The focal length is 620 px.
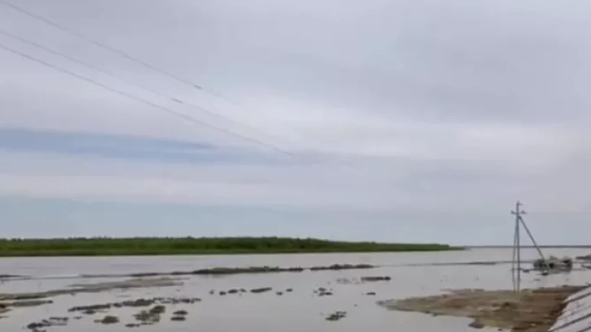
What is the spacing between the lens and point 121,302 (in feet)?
66.9

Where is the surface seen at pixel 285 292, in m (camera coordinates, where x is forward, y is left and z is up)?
(24.73, 0.39, -5.10)

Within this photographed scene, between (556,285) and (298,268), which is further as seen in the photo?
(298,268)

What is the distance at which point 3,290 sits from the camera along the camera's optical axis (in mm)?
24421

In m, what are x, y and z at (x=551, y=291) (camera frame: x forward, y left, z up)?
(24.20, -10.16, -4.98)

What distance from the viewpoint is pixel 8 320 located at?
15976 millimetres

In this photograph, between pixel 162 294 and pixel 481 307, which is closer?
pixel 481 307

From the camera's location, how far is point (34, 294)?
23.1 meters

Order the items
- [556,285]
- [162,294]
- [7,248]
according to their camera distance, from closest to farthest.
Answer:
[162,294], [556,285], [7,248]

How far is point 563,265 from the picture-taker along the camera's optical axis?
138 ft

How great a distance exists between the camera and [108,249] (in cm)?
6984

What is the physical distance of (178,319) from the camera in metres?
16.3

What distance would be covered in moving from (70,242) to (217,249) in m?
18.2

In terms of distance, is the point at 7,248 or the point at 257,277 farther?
the point at 7,248

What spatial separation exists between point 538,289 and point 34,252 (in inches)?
2152

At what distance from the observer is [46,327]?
587 inches

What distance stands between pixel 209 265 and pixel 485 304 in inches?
1223

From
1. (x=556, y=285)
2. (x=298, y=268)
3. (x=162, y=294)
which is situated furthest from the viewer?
(x=298, y=268)

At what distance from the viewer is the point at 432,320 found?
53.4 ft

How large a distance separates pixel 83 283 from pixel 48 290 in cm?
351

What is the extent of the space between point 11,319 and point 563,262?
37.2 metres

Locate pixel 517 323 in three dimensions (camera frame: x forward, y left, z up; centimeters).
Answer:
(1545, -562, -399)

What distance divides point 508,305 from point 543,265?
78.2 feet
